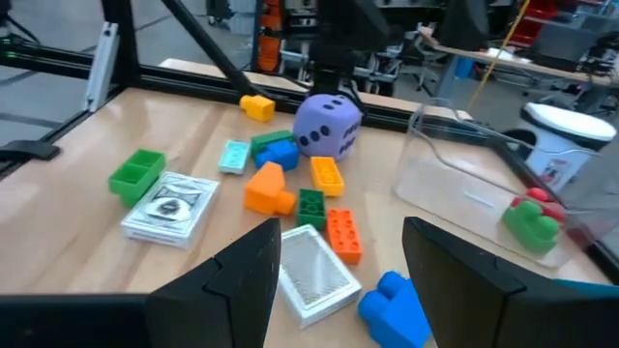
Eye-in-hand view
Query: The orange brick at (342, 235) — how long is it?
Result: Approximately 0.066 m.
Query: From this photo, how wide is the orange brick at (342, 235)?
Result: Approximately 0.035 m.
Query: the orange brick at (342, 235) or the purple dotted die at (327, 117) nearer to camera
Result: The orange brick.
